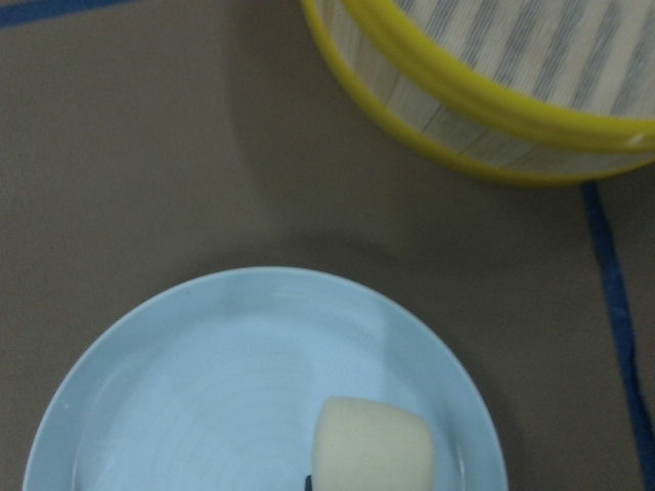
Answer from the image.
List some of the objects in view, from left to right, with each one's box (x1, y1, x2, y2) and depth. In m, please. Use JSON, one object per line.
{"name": "light blue plate", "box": [24, 268, 508, 491], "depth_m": 0.200}
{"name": "yellow striped basket", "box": [302, 0, 655, 184], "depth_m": 0.197}
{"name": "white block", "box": [312, 397, 435, 491], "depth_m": 0.128}

